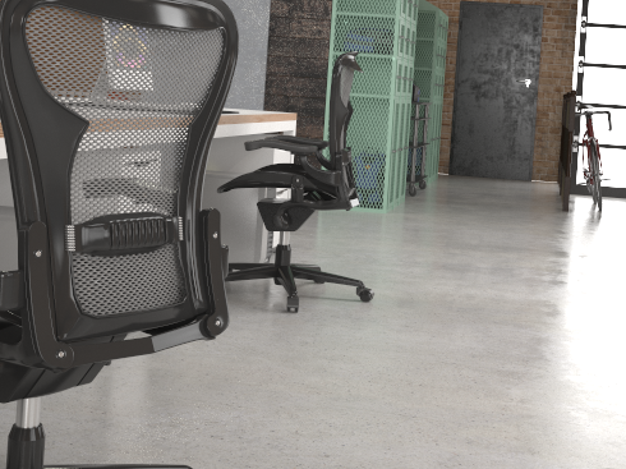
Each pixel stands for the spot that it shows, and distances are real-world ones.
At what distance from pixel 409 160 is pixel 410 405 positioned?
8.41m

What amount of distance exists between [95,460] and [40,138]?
109cm

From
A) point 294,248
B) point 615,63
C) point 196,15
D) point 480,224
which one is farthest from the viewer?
point 615,63

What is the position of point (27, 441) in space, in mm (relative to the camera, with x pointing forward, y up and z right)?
(2270, -388, -540)

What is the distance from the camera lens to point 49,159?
6.45 feet

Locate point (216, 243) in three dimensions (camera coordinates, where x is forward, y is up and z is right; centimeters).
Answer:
(228, -2, -19)

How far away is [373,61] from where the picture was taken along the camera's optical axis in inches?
352

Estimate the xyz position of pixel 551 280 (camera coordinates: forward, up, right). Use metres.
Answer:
(5.88, -0.24, 1.24)

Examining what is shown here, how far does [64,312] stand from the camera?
1993 millimetres

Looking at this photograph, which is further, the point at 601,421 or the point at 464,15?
the point at 464,15

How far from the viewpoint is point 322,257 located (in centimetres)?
623

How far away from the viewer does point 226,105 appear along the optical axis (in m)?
8.80

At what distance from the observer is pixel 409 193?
10284 millimetres

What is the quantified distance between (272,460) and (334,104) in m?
2.12

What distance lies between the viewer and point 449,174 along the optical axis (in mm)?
13531

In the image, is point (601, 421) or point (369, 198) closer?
point (601, 421)

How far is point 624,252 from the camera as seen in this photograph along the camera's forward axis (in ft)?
23.6

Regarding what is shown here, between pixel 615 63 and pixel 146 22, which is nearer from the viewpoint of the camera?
pixel 146 22

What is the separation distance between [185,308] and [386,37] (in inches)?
260

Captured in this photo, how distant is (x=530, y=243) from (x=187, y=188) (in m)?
5.38

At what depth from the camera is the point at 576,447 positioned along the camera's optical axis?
120 inches

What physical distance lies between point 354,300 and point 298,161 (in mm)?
3864

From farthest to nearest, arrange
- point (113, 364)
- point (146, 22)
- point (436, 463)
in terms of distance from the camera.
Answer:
point (113, 364)
point (436, 463)
point (146, 22)
